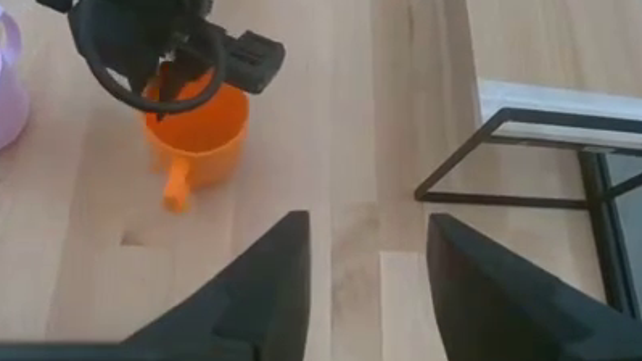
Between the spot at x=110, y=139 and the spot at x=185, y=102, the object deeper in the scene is the spot at x=110, y=139.
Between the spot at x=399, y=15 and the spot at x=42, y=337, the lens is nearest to the spot at x=42, y=337.
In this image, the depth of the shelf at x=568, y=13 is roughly 0.451 m.
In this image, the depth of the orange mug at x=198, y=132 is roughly 0.465 m.
